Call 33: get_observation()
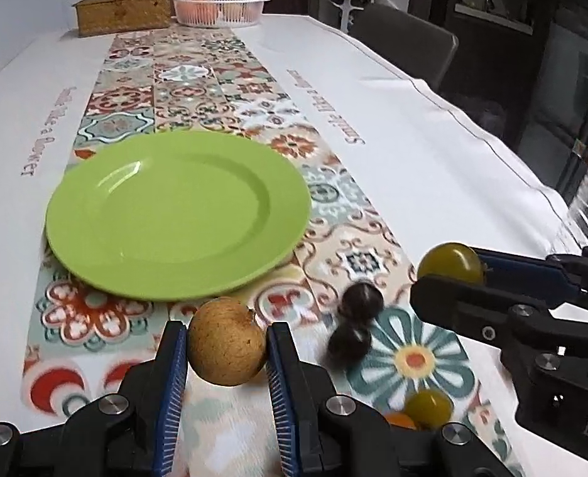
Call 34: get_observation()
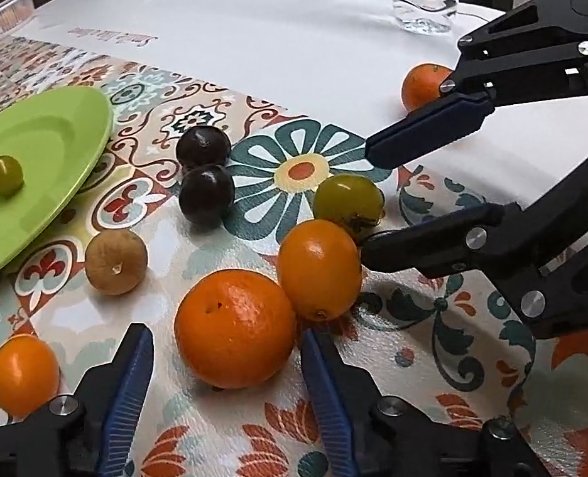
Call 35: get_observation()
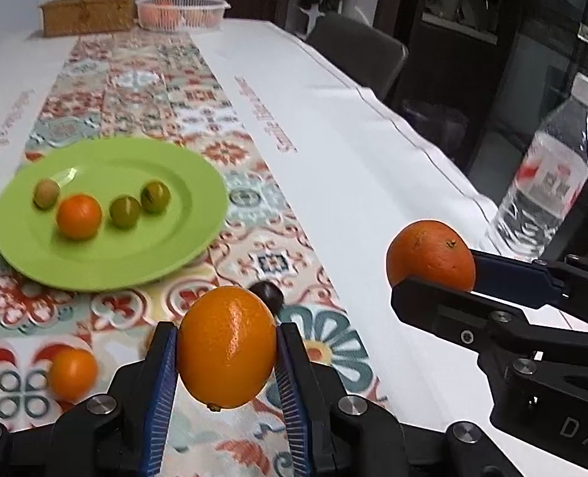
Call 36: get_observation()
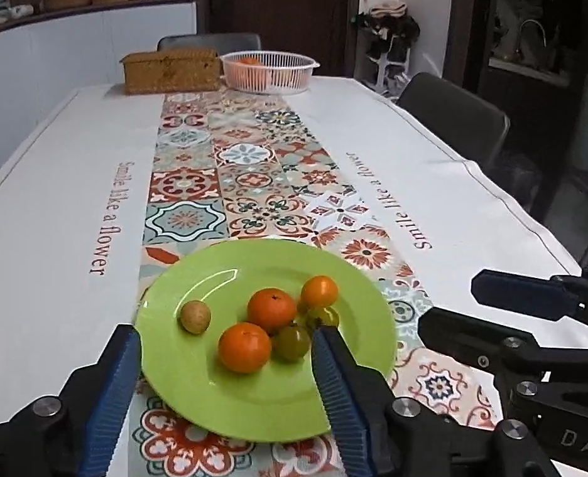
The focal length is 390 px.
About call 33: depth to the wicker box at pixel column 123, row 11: 80.3 centimeters
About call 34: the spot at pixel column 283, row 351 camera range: 11.8 centimeters
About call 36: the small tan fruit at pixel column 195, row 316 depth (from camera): 30.5 centimeters
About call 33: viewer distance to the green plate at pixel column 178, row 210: 31.2 centimeters
